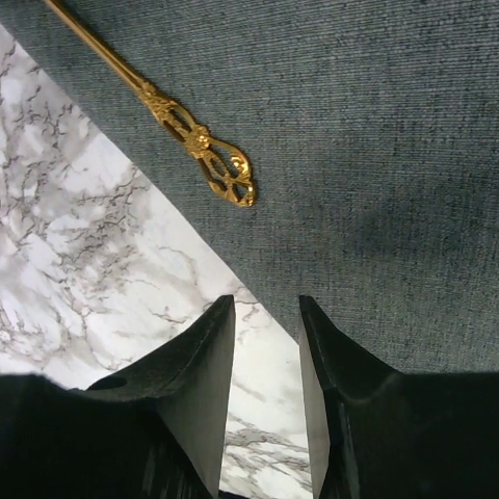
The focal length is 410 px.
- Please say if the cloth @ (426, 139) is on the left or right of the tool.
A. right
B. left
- A. right
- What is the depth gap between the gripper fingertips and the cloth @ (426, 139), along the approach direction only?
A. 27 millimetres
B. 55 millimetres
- A. 27 millimetres
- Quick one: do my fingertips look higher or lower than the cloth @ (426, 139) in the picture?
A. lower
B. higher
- A. lower
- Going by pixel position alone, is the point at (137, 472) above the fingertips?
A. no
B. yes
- A. no
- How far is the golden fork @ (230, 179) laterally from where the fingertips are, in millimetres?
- 15 millimetres left
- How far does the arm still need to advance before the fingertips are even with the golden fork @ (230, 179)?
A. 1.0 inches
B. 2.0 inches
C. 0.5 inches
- B. 2.0 inches
